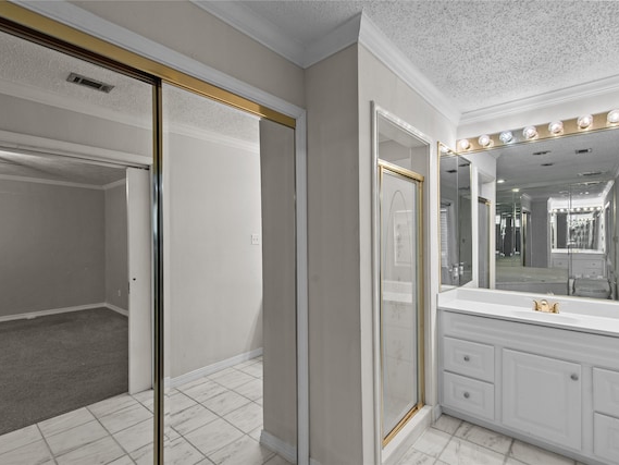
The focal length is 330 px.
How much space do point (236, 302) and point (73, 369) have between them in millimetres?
738

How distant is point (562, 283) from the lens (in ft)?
8.36

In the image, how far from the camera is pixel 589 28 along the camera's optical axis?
5.85 ft

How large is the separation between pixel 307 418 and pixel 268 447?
0.28m

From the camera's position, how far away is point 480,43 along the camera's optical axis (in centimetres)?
189

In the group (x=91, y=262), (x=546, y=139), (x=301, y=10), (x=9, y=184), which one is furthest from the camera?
(x=546, y=139)

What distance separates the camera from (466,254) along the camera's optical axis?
2879 mm

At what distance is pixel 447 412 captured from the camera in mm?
2567

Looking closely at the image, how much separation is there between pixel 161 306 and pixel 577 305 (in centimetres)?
285

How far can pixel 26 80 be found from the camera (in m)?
1.10

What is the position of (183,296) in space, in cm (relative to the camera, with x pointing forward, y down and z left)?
(147, 29, 57)

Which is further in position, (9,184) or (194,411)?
(194,411)

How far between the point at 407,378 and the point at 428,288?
0.67 meters

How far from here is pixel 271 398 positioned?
1867mm

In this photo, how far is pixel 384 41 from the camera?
73.0 inches

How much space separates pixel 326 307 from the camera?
6.16 feet

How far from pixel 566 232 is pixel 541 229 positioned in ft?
0.51

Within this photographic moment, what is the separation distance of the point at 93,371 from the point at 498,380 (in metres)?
2.46

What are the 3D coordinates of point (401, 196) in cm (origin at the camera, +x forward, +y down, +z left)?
(232, -25, -65)

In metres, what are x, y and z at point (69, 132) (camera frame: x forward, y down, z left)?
(1.23, -0.38, 0.92)

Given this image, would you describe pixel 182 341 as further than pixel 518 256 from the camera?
No

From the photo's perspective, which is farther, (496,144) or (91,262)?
(496,144)

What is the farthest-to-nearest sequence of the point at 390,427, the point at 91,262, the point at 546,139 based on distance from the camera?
the point at 546,139 > the point at 390,427 > the point at 91,262
